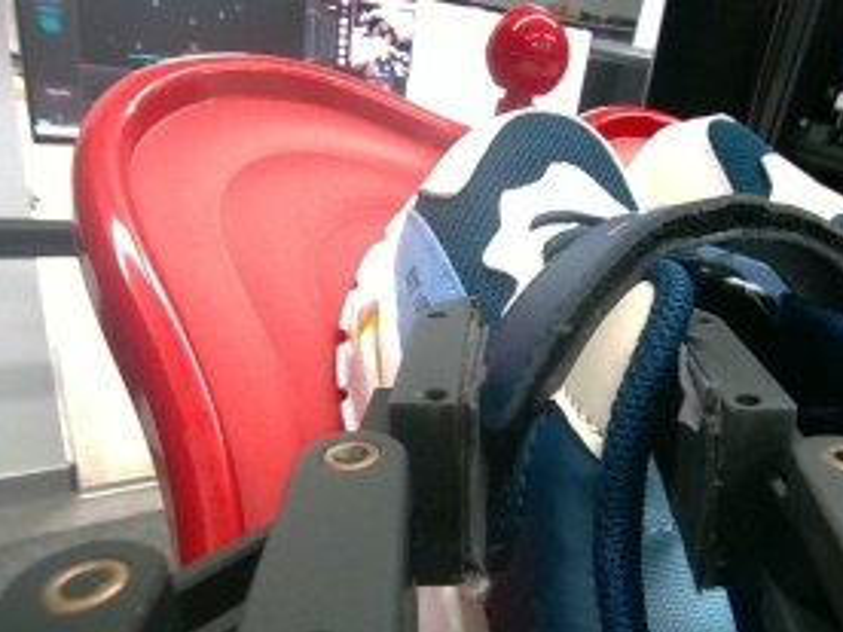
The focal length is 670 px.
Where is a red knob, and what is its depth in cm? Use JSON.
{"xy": [532, 47], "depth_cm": 23.9}
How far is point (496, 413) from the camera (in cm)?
9.3
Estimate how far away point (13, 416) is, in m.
1.361
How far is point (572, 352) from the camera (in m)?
0.096
